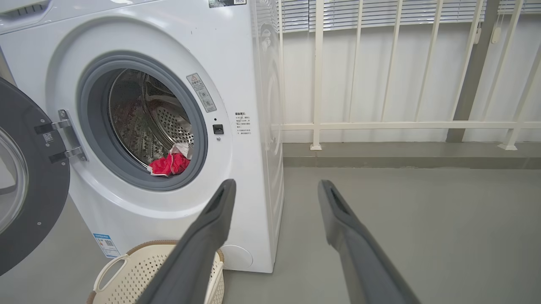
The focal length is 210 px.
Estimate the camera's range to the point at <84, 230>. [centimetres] 92 centimeters.
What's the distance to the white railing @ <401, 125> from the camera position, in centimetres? 129 centimeters.
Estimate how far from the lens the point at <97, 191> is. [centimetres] 59 centimeters.
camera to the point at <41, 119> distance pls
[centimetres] 46 centimeters.
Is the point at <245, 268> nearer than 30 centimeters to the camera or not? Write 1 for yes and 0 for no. 0
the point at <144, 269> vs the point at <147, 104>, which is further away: The point at <147, 104>.
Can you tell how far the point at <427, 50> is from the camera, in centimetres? 117 centimeters.
